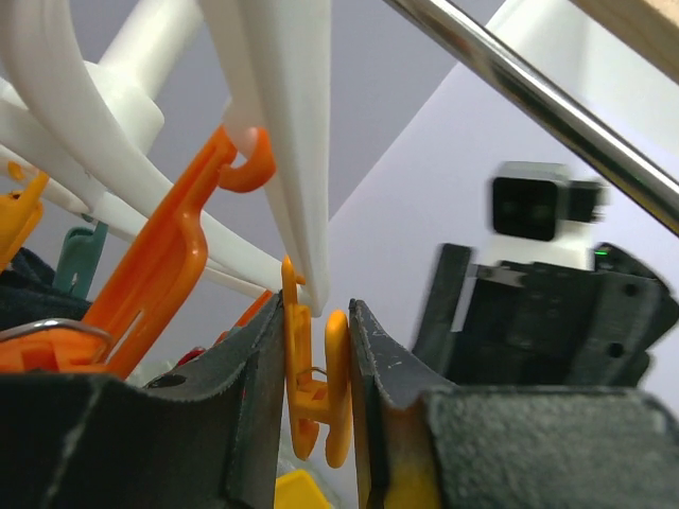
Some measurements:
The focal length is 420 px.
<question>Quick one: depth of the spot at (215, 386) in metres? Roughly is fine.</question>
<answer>0.07m.</answer>
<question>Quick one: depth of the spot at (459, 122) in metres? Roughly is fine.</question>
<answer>0.81m.</answer>
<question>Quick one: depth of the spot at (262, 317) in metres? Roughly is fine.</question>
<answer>0.12m.</answer>
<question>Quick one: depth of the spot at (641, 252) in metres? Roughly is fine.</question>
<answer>0.67m.</answer>
